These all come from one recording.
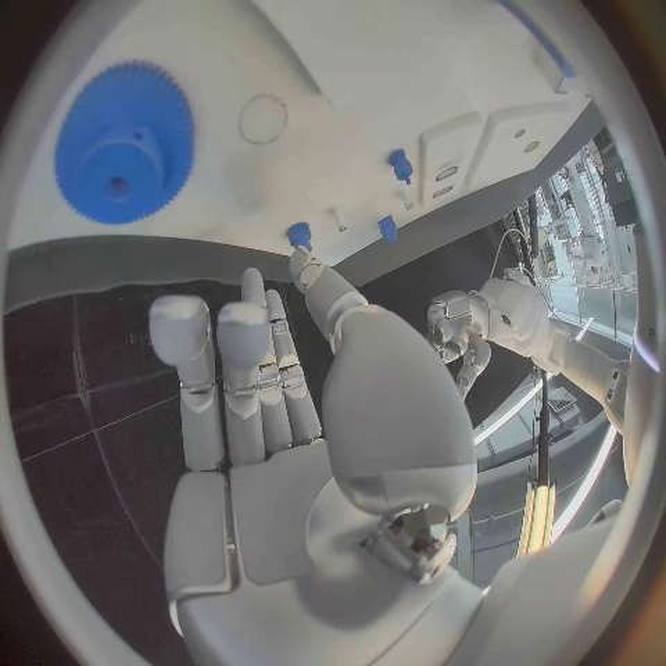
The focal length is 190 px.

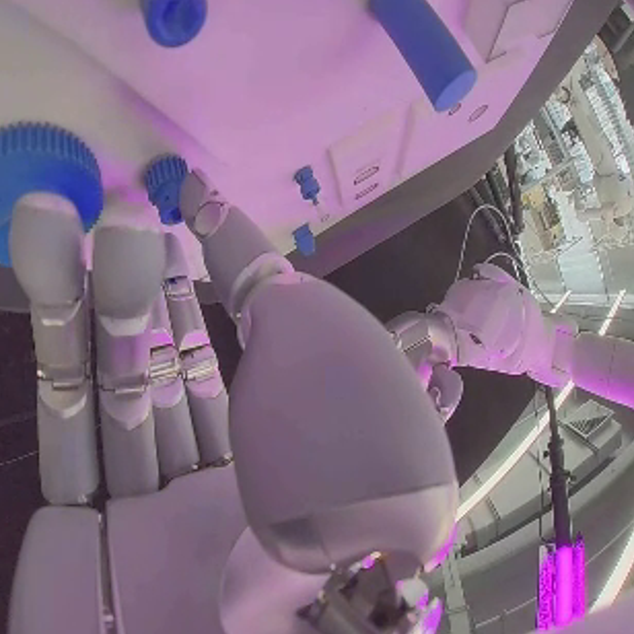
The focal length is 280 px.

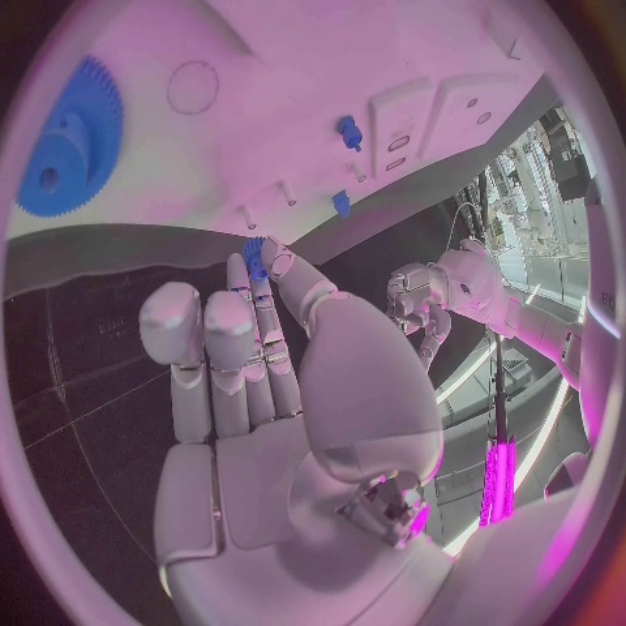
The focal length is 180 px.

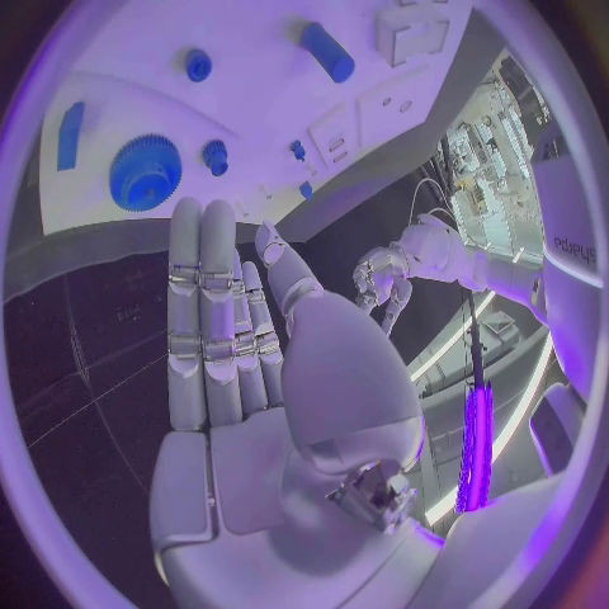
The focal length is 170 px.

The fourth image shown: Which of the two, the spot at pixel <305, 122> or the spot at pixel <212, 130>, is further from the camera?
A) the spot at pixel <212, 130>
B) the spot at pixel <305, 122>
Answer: B
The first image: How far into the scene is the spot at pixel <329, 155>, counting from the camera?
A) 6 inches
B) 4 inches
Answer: B
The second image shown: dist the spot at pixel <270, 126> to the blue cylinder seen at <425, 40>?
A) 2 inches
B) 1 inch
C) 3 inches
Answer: C
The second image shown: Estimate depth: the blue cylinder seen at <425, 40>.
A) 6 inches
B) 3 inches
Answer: B
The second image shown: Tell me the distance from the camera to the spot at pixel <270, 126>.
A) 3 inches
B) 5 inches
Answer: B
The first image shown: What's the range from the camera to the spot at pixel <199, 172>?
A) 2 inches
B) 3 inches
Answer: B
